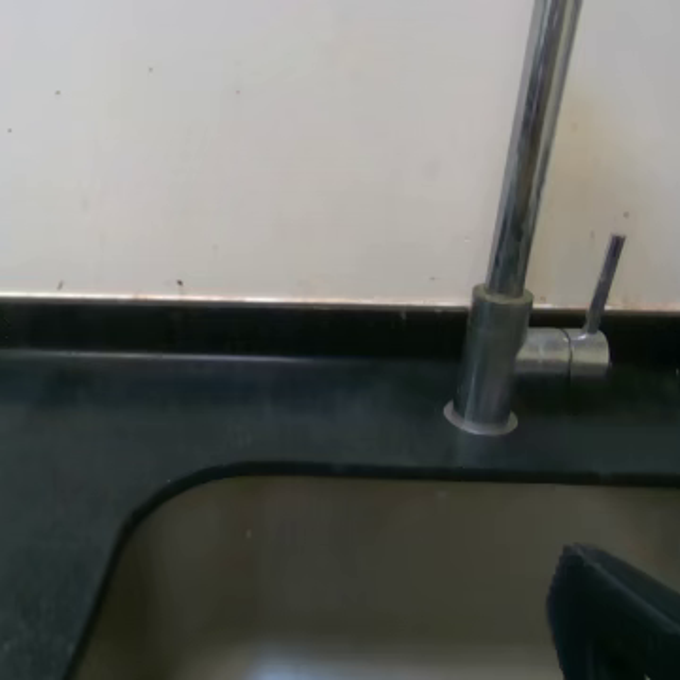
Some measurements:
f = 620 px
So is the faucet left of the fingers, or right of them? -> right
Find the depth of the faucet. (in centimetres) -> 38.1 cm
